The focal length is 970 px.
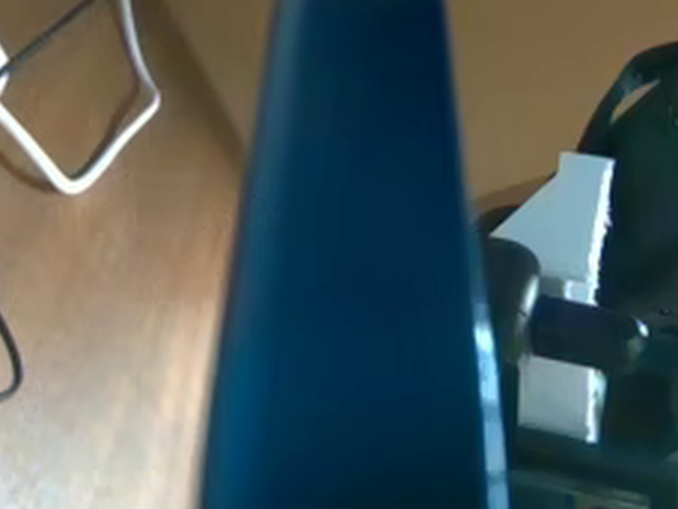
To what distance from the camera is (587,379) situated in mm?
224

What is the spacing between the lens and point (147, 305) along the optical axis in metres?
0.71

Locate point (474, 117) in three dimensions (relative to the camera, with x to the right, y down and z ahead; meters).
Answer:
(0.142, -0.143, 0.995)

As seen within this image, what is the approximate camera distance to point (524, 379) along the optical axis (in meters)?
0.22

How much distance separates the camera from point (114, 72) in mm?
771

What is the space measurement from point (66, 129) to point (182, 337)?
17.8 cm

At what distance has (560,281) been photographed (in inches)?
7.29

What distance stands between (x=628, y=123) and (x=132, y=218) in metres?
0.52

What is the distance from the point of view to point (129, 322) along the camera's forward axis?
0.68m

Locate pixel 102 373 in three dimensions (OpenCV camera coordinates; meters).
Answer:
(-0.148, 0.073, 0.624)

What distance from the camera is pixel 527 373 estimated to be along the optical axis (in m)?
0.22

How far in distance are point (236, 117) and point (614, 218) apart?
0.79m

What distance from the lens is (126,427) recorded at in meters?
0.63

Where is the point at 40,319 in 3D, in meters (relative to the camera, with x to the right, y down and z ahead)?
(-0.174, 0.037, 0.577)

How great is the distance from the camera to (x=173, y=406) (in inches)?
27.60

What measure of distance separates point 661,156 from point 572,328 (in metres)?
0.09
